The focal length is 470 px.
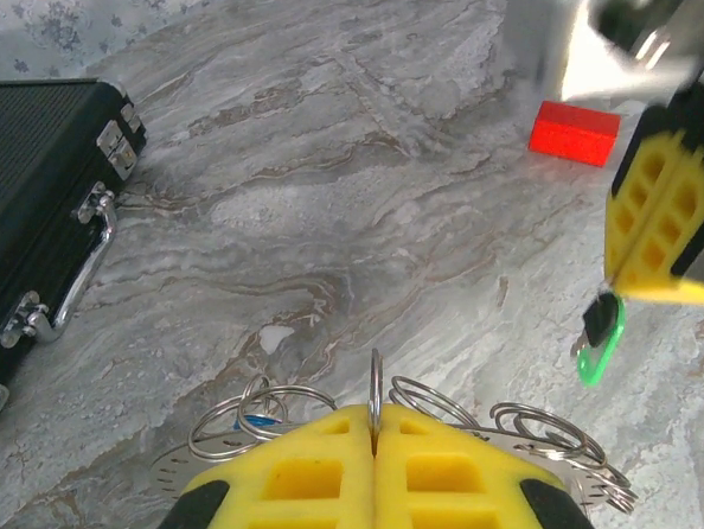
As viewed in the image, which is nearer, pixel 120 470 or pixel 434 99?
pixel 120 470

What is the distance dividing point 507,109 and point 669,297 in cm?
30.0

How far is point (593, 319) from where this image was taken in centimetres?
18.9

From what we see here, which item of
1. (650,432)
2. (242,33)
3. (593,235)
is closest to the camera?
(650,432)

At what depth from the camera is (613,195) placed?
0.173 metres

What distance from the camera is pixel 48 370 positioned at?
291 mm

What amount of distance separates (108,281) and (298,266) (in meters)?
0.134

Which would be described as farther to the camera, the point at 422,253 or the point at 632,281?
the point at 422,253

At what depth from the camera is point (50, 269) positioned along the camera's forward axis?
0.299 m

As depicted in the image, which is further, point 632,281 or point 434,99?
point 434,99

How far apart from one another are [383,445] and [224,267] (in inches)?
10.74

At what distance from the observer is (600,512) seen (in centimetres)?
21.9

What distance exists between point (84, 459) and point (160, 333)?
3.13 inches

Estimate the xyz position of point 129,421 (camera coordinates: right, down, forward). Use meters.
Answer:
(-0.126, 0.089, 0.267)

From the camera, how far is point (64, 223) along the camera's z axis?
309mm

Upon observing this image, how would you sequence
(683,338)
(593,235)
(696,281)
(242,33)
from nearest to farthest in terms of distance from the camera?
(696,281) < (683,338) < (593,235) < (242,33)

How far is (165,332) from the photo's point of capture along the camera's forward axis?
301 mm

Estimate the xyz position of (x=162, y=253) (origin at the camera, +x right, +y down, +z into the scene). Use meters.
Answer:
(-0.137, -0.008, 0.341)

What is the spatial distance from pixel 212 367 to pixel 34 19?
44.4cm

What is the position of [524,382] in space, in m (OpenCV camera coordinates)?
(0.098, 0.067, 0.261)

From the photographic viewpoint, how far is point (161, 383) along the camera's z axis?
280mm

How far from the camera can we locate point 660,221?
14.8 centimetres

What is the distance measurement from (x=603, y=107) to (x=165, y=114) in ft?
1.325
